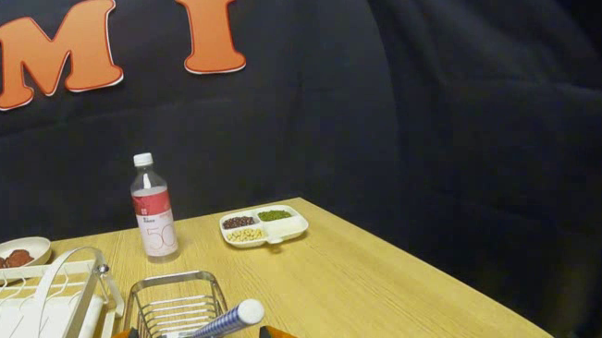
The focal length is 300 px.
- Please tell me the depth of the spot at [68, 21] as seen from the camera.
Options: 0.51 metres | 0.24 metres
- 0.51 metres
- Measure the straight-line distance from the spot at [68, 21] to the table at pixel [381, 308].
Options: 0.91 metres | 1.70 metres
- 0.91 metres
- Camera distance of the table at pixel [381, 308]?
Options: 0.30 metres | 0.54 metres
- 0.30 metres
